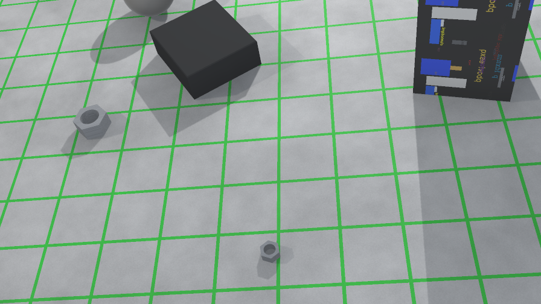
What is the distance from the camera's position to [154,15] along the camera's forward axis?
61.1cm

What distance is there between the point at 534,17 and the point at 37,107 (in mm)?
456

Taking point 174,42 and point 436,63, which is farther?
point 174,42

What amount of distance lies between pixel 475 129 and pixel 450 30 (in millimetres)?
82

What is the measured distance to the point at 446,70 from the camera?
482mm

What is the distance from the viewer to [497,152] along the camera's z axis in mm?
462

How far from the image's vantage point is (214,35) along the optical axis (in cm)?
54.9

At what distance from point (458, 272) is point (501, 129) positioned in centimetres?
13.1

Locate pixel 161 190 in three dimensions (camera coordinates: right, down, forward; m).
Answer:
(-0.086, 0.031, 0.483)

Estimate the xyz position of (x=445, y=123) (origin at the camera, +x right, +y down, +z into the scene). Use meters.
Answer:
(0.138, -0.023, 0.487)

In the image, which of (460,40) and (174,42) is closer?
(460,40)

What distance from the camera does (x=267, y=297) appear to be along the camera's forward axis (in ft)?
1.359

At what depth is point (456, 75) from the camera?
1.586 ft

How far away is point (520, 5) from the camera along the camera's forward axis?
419 millimetres

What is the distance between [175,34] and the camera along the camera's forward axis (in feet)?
1.828

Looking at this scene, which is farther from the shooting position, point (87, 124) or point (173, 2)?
point (173, 2)

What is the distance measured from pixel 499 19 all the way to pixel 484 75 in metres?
0.055
